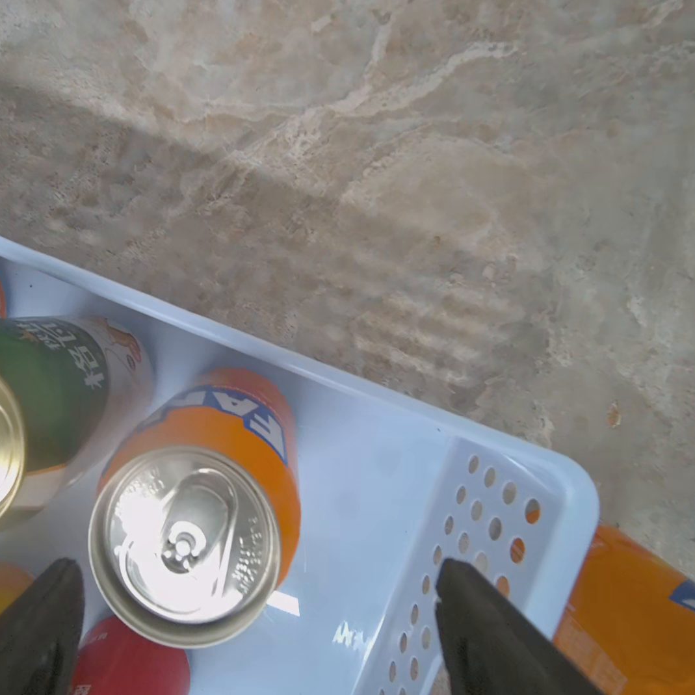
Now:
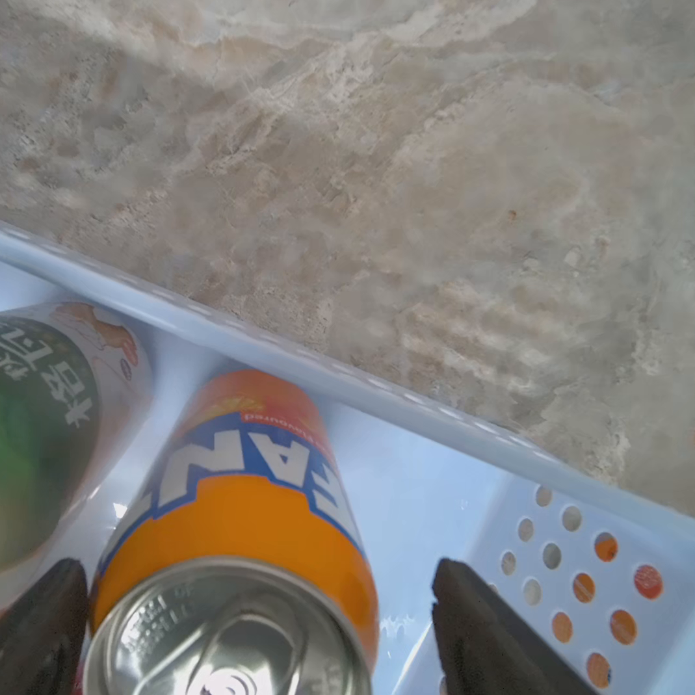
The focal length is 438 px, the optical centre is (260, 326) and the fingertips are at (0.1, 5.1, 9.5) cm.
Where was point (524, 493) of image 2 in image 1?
[461, 466]
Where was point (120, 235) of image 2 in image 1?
[129, 264]
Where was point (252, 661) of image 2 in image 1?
[203, 517]
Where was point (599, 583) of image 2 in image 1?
[504, 522]
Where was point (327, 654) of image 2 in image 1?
[251, 515]
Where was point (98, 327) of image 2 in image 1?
[110, 331]
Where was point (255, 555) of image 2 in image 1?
[203, 445]
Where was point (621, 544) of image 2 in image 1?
[517, 487]
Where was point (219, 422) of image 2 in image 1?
[193, 389]
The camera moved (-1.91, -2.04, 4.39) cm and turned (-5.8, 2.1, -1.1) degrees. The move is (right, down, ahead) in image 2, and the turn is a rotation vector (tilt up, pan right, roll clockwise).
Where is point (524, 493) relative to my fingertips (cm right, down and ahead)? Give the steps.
Same point in image 1: (461, 466)
Lens distortion: small
Without the rotation = (461, 466) rotated by (5.8, -2.1, 1.1) degrees = (435, 420)
Shift in x = 435 - 524 = -89 px
Pixels from centre = 435 - 260 = 175 px
Depth = (focal length · move right - pixels from centre · move ahead) / shift = (438 · (-1.91) - 175 · 4.39) / (-89) = (-836.58 - 768.25) / (-89) = -1604.83 / (-89) = 18.0 cm
Right of the camera ≈ 10.9 cm
Down from the camera ≈ 6.4 cm
Offset = (right, down, depth) - fingertips = (10.9, 6.4, 18.0) - (0.1, 5.1, 9.5) = (10.8, 1.3, 8.5) cm
Is that point where the fingertips would close? no
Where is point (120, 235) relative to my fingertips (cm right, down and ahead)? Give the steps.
Same point in image 1: (129, 264)
Lens distortion: small
Without the rotation = (129, 264) rotated by (5.8, -2.1, 1.1) degrees = (110, 214)
Shift in y = 214 - 235 = -21 px
Pixels from centre = 214 - 326 = -112 px
Depth = (focal length · move down - pixels from centre · move ahead) / shift = (438 · (-2.04) - (-112) · 4.39) / (-21) = (-893.52 - (-491.68)) / (-21) = -401.84 / (-21) = 19.1 cm
Right of the camera ≈ -6.1 cm
Down from the camera ≈ -3.7 cm
Offset = (right, down, depth) - fingertips = (-6.1, -3.7, 19.1) - (0.1, 5.1, 9.5) = (-6.2, -8.8, 9.6) cm
Is that point where the fingertips would close? no
